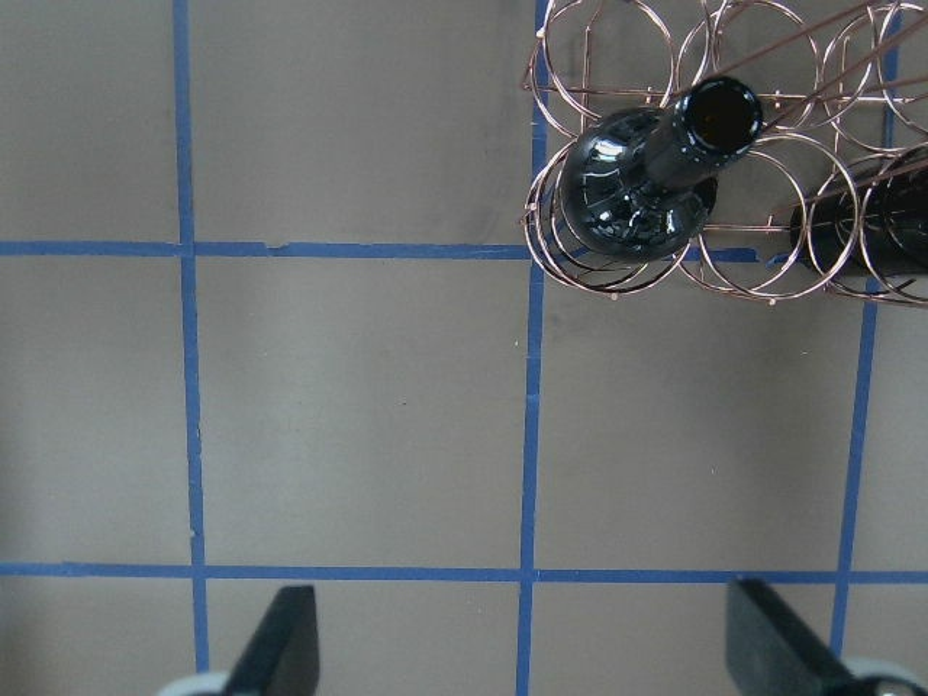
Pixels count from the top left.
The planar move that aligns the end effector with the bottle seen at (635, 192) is fifty-nine millimetres right and one hundred thirteen millimetres up.
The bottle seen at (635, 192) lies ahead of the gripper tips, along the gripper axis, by one hundred thirty-three millimetres.
